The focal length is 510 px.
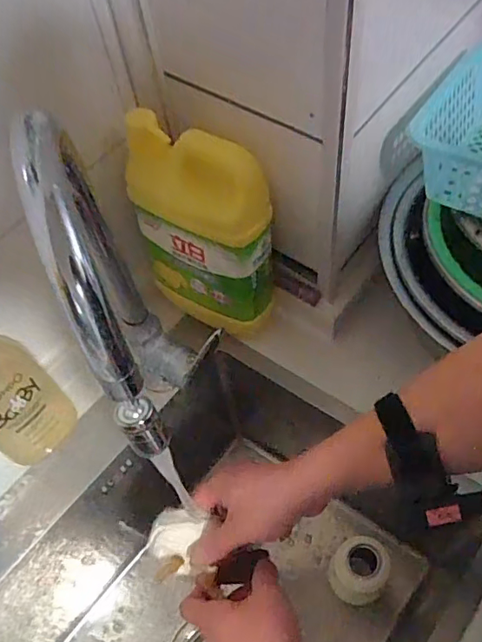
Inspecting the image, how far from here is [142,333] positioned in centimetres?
52.7

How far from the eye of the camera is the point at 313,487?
0.372 meters

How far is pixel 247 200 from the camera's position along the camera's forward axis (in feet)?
1.601

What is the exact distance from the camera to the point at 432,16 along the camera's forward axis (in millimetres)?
786

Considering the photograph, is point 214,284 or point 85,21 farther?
point 214,284

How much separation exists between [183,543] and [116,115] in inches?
15.98

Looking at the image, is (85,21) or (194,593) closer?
(194,593)

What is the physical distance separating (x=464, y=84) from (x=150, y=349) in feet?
1.360

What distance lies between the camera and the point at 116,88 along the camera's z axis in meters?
0.530

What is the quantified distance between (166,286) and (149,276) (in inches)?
1.36

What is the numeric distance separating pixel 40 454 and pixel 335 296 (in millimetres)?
371

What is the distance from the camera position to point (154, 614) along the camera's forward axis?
2.037 feet

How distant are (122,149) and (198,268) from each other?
133 mm

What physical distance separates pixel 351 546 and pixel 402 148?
16.86 inches

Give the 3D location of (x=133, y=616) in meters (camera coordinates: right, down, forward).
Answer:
(-0.141, 0.385, 0.622)

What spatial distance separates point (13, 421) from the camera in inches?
20.00

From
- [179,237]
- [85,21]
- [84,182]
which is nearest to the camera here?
[84,182]

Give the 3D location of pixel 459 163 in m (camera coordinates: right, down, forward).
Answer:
(0.196, -0.134, 0.477)

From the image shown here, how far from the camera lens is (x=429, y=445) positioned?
1.123 feet

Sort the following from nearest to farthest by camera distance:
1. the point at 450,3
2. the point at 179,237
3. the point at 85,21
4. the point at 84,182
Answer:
1. the point at 84,182
2. the point at 85,21
3. the point at 179,237
4. the point at 450,3

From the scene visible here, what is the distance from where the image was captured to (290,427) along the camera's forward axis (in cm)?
63.1

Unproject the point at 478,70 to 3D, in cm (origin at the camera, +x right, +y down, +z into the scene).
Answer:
(24.6, -24.9, 56.8)
